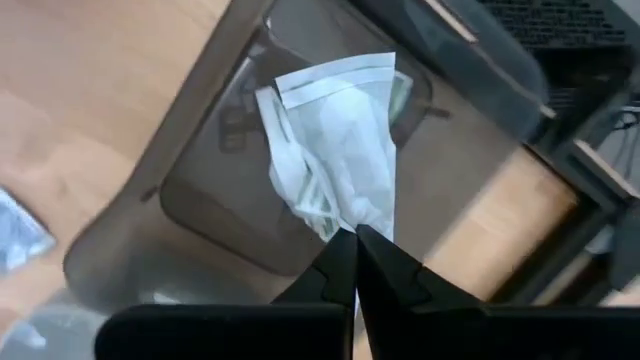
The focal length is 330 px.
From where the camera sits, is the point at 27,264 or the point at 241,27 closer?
the point at 241,27

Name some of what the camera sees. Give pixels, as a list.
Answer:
- pale sachet [340,150]

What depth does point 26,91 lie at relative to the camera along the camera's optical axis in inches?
7.17

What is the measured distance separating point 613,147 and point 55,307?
1.096ft

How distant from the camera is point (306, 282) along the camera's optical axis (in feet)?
0.22

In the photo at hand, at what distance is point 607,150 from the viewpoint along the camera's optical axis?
0.22m

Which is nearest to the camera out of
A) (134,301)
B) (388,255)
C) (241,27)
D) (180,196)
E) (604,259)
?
(388,255)

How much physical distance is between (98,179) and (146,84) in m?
0.07

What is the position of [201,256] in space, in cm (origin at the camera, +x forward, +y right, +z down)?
(22.7, -8.4, 5.2)

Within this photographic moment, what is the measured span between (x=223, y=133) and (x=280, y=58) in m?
0.06

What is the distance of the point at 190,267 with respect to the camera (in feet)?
0.73

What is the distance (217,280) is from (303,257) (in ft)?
0.21

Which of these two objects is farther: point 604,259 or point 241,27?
point 604,259

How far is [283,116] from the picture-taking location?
0.622ft

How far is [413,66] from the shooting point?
0.20m

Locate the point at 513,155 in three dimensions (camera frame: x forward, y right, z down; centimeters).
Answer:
(23.4, 14.0, -2.0)

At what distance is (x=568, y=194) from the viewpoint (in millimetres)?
251

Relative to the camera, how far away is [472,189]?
23.9 centimetres
